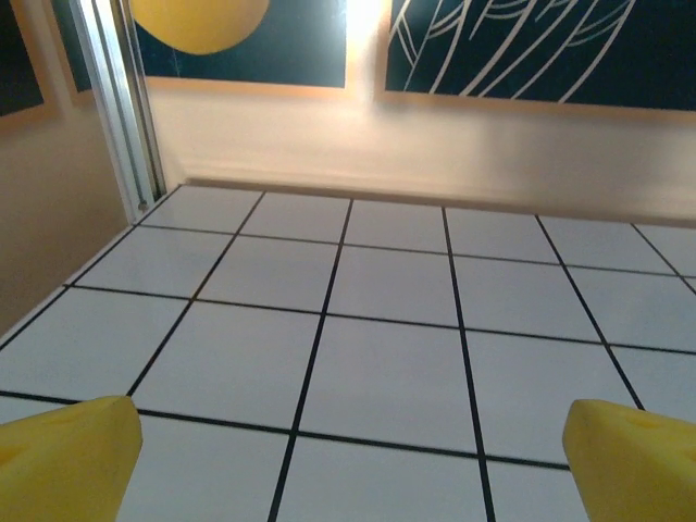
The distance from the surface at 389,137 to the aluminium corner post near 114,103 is 29.1 centimetres.
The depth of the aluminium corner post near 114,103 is 44.5 centimetres.
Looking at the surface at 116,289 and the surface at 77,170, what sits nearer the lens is the surface at 116,289.
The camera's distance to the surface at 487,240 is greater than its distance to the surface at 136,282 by 7.4 centimetres.
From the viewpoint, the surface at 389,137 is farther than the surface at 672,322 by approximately 14.5 centimetres.
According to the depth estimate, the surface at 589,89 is 41.8 centimetres from the camera.
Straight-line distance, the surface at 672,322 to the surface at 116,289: 42.4 centimetres.
